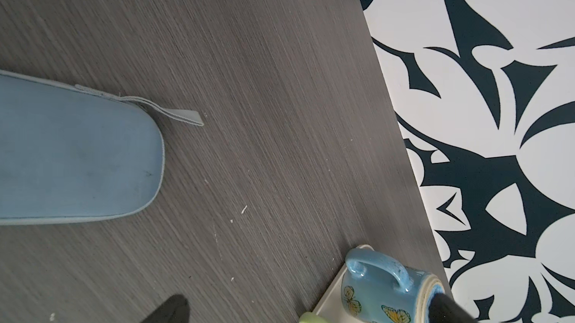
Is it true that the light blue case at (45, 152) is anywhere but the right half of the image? yes
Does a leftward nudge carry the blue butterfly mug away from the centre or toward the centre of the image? toward the centre
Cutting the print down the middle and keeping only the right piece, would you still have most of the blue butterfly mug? yes
